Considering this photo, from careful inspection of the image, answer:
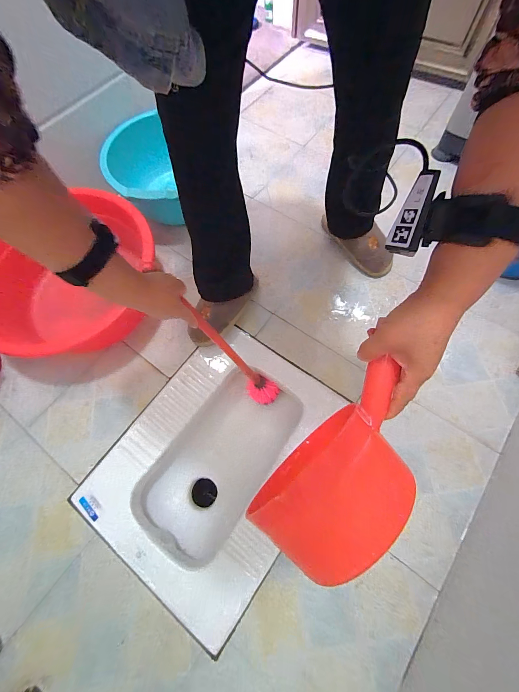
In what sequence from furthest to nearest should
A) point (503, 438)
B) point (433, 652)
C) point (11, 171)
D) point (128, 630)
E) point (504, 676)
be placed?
point (503, 438), point (128, 630), point (433, 652), point (504, 676), point (11, 171)

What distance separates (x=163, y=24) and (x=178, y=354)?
2.004 ft

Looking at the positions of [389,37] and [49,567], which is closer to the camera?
[389,37]

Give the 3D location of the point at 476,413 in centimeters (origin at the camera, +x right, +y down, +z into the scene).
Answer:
(50.6, 15.8, 66.0)

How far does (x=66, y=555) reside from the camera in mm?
580

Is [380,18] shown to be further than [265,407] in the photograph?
No

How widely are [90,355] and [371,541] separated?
2.471 feet

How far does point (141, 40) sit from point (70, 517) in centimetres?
78.0

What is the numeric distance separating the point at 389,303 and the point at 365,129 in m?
0.38

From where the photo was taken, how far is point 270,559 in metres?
0.57

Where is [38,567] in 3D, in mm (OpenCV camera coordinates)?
(-442, 444, 566)

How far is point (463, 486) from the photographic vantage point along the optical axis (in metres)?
0.60

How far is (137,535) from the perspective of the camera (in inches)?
23.25

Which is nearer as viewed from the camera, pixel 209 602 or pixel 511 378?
pixel 209 602

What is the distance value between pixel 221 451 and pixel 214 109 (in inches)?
28.64

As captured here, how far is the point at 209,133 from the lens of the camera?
485mm

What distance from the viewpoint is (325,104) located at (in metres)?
1.02

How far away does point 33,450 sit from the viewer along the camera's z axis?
655mm

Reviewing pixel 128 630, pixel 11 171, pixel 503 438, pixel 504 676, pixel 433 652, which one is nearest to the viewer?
pixel 11 171

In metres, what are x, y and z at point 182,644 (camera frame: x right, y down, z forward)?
(-0.140, 0.542, 0.513)

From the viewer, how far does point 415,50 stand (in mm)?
432

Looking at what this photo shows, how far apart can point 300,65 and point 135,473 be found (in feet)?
5.44

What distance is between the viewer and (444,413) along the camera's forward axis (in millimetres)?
690
